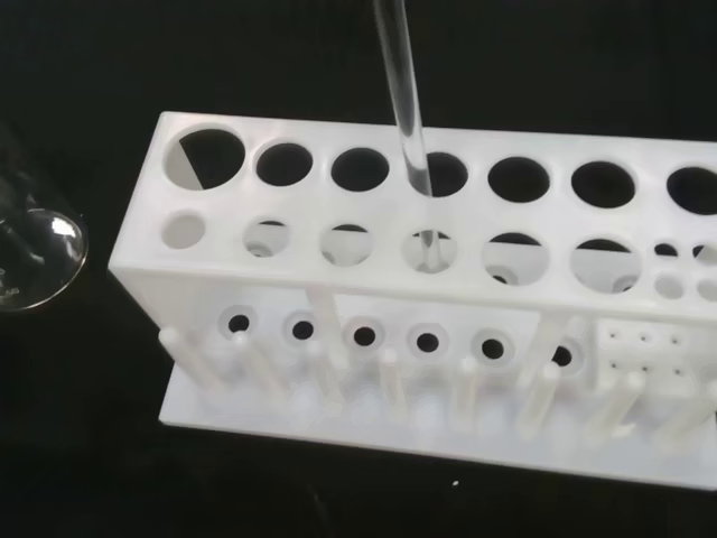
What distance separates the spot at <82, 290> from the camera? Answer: 33.4 centimetres.
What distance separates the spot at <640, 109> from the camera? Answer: 36.2 centimetres.
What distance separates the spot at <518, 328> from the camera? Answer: 30.1 centimetres.
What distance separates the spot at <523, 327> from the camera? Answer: 30.2 centimetres.
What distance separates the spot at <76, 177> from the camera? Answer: 36.7 centimetres.
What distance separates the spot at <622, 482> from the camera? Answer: 27.5 centimetres.
